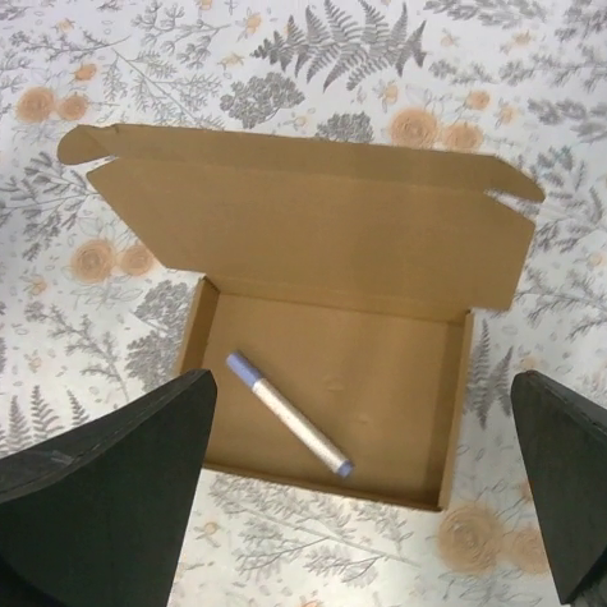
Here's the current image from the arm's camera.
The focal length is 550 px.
Horizontal move in the image needed to bring the box at pixel 350,242 to the blue cap at pixel 238,363: left.
Vertical direction of the blue cap at pixel 238,363 from the box at pixel 350,242 in the frame: down
